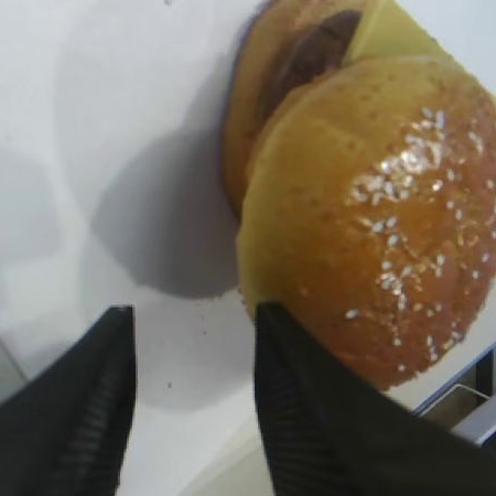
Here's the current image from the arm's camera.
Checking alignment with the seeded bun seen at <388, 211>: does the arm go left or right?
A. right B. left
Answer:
A
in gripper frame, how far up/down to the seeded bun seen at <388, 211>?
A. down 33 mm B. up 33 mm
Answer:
B
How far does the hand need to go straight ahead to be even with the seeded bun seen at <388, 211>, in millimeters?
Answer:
8 mm
